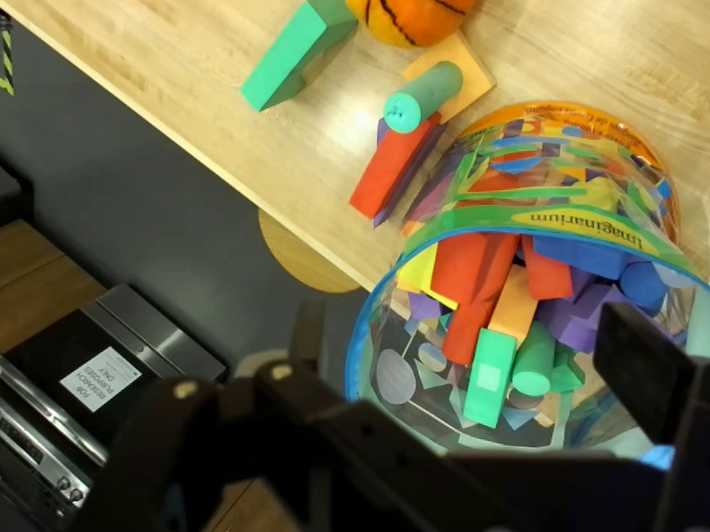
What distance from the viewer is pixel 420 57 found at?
2.027 ft

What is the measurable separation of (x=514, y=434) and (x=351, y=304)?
5.444 ft

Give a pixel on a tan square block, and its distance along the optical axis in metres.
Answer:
(471, 74), 0.581 metres

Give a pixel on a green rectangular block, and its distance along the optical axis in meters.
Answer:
(490,377), 0.563 meters

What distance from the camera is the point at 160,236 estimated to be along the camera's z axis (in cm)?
257.0

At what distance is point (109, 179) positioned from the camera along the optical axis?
8.292 ft

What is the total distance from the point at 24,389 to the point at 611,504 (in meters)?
2.638

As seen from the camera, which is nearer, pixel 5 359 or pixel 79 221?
pixel 5 359

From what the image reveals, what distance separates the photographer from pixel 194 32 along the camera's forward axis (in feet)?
2.474

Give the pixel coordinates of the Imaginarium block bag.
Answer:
(578, 221)

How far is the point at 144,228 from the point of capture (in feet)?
8.521

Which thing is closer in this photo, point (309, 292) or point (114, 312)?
point (309, 292)

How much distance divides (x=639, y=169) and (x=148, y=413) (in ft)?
1.688

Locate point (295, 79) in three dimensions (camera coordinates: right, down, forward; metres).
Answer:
(-0.072, -0.228, 0.663)

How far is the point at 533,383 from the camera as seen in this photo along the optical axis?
550mm

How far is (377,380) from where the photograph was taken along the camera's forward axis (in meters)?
0.563

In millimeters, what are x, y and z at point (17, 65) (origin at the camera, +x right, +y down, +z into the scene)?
(-1470, -876, 2392)

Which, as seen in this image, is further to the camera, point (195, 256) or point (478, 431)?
point (195, 256)

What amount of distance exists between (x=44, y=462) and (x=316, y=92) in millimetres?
2193

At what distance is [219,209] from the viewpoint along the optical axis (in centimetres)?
231.7
